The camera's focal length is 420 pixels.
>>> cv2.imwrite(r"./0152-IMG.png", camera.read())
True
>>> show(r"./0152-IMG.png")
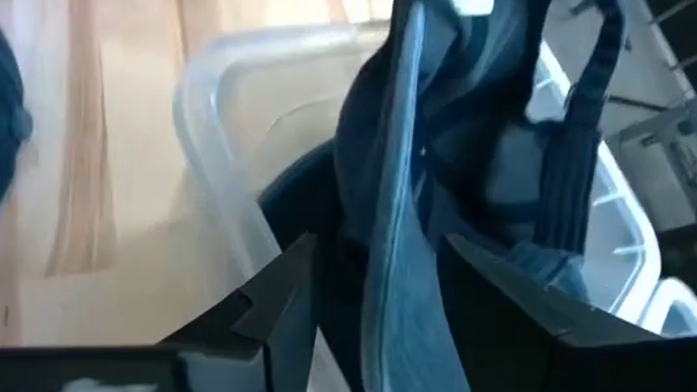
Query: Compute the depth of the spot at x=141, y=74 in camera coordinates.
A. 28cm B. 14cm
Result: A
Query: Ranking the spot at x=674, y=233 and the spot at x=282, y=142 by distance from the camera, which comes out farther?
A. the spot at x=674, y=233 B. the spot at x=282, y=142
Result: A
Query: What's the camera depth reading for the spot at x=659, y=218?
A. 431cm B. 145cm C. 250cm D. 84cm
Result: C
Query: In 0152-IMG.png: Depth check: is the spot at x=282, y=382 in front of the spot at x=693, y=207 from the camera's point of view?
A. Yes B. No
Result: A
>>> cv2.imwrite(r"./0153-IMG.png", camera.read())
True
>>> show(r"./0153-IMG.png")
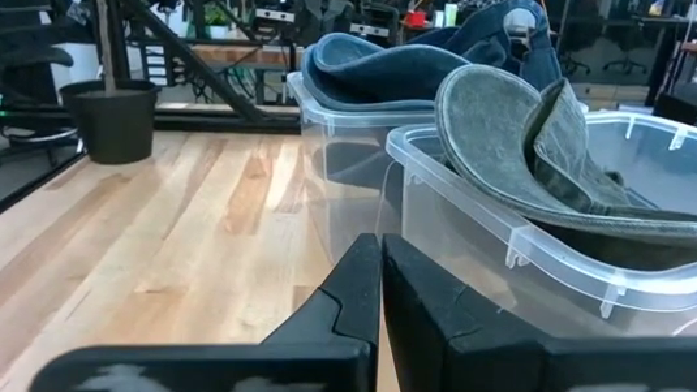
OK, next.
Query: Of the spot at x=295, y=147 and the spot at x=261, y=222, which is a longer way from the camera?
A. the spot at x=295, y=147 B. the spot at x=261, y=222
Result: A
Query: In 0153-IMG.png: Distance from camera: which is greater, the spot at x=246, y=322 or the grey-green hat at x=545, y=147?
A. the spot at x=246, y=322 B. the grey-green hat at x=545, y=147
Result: A
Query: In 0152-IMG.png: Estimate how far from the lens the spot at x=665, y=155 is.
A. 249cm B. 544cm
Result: A
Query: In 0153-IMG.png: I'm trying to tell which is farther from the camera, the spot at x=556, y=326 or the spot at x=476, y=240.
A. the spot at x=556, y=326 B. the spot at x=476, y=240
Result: B
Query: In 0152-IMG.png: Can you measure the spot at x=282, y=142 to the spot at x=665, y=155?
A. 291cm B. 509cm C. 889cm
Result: A
